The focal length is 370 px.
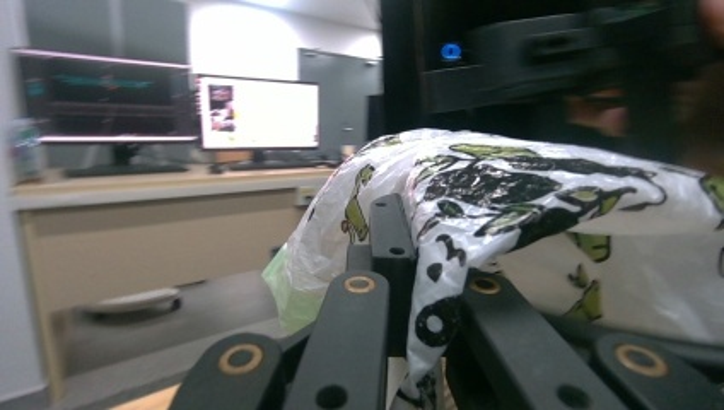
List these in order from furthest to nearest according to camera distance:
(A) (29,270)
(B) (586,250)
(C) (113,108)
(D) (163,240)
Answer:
(C) (113,108), (D) (163,240), (A) (29,270), (B) (586,250)

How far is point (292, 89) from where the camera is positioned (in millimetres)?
1864

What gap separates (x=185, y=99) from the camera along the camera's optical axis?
1649 millimetres

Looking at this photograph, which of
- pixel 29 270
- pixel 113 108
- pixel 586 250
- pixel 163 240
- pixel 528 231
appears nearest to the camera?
pixel 528 231

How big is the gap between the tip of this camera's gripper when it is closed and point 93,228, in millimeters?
1441

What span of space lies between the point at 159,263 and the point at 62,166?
33.85 inches

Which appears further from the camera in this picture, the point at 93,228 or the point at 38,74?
the point at 38,74

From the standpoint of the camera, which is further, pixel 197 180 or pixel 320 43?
pixel 320 43

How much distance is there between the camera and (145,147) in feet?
5.630

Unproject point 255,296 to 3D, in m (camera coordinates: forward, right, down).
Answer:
(2.006, -0.574, 0.501)

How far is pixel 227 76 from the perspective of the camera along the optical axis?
169.8 cm

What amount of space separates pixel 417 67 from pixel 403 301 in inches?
61.33

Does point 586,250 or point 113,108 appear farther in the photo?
point 113,108

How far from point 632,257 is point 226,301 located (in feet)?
6.765

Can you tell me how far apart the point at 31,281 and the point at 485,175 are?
4.941ft

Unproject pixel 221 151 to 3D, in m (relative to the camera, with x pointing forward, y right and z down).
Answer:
(1.754, -0.665, -0.251)

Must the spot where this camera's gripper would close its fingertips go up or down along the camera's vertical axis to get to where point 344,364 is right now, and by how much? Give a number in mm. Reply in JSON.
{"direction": "down", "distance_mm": 17}

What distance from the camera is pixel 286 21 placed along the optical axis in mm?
3950

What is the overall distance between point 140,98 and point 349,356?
6.007ft

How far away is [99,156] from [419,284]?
210.0cm

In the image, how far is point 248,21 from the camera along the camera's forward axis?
372.7cm

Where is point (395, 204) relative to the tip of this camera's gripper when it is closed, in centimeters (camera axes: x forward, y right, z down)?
(0.0, 0.0, -0.7)

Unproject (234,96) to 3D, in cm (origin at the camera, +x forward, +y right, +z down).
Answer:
(172.9, -59.2, -50.4)

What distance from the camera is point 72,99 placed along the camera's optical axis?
143.8 cm

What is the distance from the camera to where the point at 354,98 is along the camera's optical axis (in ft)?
15.201

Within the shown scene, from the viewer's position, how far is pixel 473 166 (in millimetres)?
99

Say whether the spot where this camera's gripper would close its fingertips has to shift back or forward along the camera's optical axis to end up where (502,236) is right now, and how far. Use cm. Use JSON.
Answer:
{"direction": "back", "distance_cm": 3.6}
